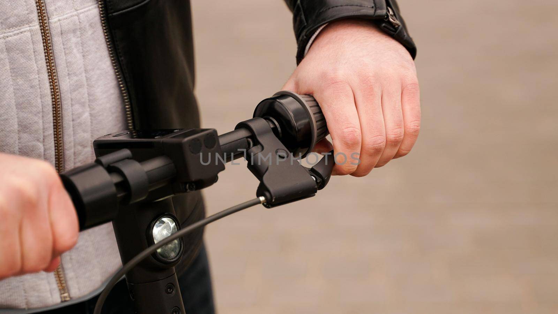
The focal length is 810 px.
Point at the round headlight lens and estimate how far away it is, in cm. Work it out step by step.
Location: (164, 233)
Edge pixels: (163, 217), (170, 260)
Span in pixels = sqrt((170 - 163)**2 + (260 - 217)**2) = 44 px
Physical span ~ 4.0 cm
Depth = focal length * physical span / span in pixels = 810 * 4.0 / 44 = 73.6 cm
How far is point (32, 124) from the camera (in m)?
0.83
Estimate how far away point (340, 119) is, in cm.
80.2
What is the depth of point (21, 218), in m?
0.58
